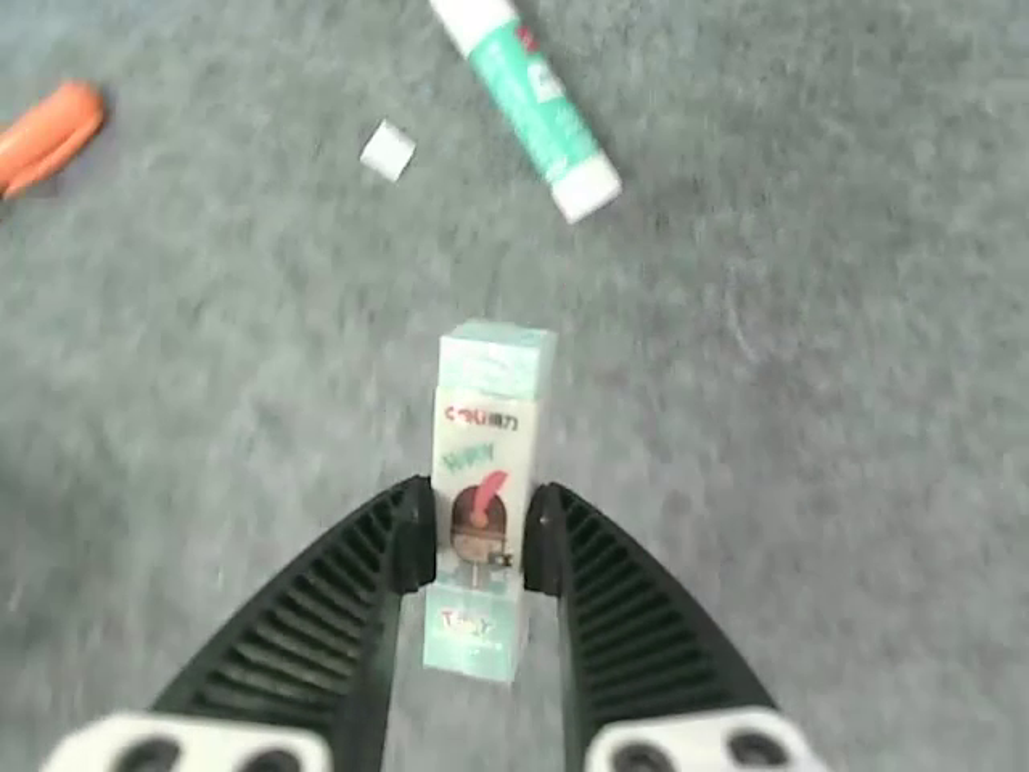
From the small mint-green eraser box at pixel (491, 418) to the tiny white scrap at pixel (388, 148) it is 15cm.
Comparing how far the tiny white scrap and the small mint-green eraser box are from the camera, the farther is the tiny white scrap.
